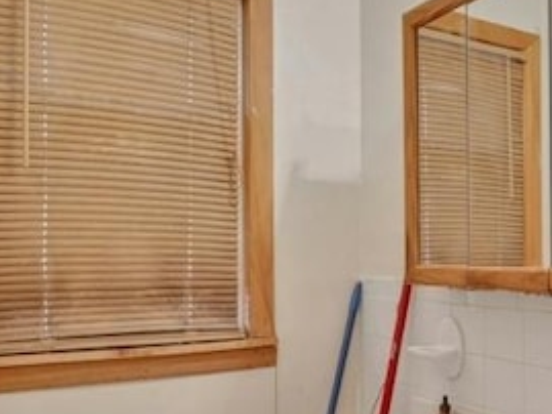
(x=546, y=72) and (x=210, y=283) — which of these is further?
(x=210, y=283)

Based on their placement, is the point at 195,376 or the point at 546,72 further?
the point at 195,376

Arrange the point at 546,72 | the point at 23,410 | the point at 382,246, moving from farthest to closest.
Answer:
the point at 382,246
the point at 23,410
the point at 546,72

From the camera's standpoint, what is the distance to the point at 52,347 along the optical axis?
1.49 meters

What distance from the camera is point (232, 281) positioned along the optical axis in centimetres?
169

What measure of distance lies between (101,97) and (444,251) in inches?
35.8

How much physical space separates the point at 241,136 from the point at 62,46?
463 mm

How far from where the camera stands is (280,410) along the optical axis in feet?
5.53

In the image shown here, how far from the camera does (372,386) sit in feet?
5.73

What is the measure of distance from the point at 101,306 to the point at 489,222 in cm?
95

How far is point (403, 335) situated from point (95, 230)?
82 cm

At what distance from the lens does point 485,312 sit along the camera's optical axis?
4.38 ft

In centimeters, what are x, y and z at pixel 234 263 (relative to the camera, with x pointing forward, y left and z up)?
(170, 10, -16)

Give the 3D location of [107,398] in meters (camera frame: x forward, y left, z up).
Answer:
(1.52, 0.40, -0.47)

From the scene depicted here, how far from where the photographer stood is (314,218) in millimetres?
1791

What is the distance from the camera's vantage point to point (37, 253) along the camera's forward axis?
59.1 inches

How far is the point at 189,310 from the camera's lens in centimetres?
163

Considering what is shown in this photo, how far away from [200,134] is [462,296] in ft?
2.64

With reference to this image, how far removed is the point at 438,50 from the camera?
1.50 metres

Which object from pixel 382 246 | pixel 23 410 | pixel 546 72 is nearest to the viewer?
pixel 546 72

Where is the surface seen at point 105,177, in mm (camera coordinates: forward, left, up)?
(1570, 398, 62)

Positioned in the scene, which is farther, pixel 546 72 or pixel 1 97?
pixel 1 97

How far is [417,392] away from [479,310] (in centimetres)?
33
